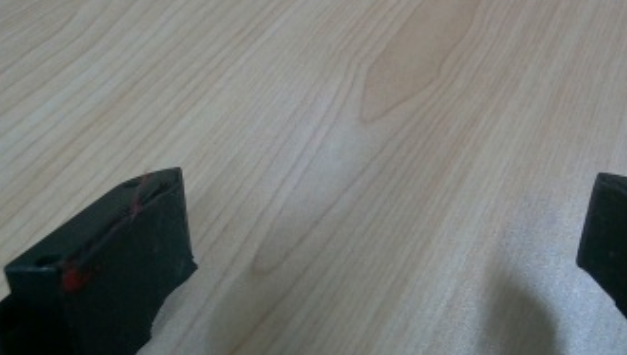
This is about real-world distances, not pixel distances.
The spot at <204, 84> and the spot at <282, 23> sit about 4.0 cm from each other.
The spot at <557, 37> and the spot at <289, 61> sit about 10.1 cm from each other.
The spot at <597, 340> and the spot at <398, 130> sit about 7.9 cm from each other.
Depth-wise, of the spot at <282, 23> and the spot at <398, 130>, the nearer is the spot at <398, 130>.
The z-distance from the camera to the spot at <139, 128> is 14.2 cm.
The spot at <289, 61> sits 15.2 cm from the camera.
